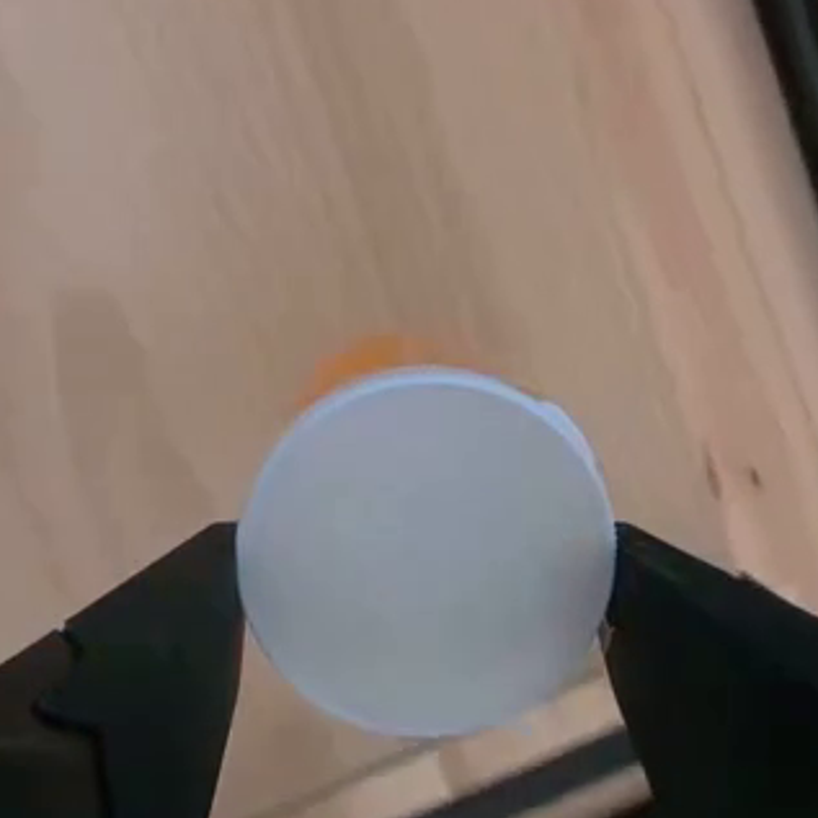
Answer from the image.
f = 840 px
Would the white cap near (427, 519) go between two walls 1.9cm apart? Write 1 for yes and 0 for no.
0
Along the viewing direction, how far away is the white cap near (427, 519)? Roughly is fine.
10cm.
